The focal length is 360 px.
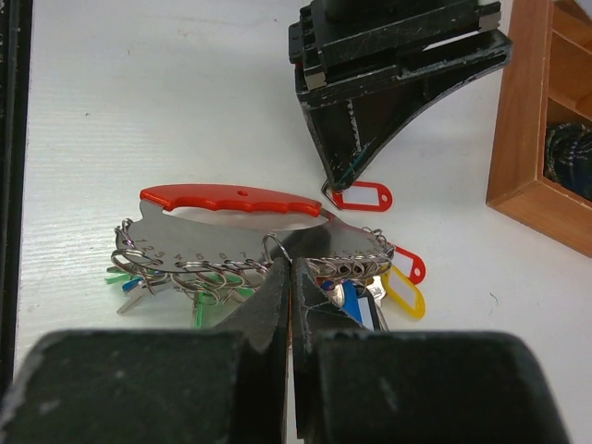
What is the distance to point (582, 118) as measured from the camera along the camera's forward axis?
29.4 cm

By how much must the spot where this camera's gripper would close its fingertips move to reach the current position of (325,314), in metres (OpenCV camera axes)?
(0.009, 0.005, -0.062)

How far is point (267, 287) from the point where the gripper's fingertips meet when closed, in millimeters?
42

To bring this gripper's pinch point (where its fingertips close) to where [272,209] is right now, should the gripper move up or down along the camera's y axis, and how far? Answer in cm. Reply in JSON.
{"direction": "up", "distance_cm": 2.4}

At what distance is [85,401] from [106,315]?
0.623 feet

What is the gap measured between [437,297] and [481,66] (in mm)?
155

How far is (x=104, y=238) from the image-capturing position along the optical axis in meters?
0.208

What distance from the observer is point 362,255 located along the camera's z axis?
0.191m

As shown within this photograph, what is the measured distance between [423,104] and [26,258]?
0.746 ft

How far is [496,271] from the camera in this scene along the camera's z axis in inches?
10.94

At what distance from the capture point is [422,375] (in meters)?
0.031

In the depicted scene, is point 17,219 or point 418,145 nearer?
point 17,219

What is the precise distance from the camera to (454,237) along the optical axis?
0.910 feet

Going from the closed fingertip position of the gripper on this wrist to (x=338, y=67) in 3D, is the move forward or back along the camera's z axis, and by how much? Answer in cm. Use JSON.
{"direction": "forward", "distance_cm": 2.3}

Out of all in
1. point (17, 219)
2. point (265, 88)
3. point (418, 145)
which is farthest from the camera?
point (418, 145)

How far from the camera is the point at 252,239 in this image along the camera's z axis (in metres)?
0.171

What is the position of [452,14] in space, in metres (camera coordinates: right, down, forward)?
(0.067, -0.089, 0.152)

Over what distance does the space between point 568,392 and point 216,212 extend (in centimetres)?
28.0

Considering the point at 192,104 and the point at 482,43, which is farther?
the point at 192,104

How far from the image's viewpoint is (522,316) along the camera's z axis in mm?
271

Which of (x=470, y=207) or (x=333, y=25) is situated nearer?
(x=333, y=25)

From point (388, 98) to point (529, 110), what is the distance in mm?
177

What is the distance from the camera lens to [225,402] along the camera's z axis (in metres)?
0.031

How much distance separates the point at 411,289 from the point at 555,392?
0.129 m

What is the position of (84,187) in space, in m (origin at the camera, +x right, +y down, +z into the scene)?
(-0.126, -0.022, 0.215)

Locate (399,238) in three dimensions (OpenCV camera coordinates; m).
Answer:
(0.075, 0.011, 0.263)

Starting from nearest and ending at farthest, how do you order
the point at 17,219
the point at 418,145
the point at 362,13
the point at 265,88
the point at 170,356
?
the point at 170,356, the point at 362,13, the point at 17,219, the point at 265,88, the point at 418,145
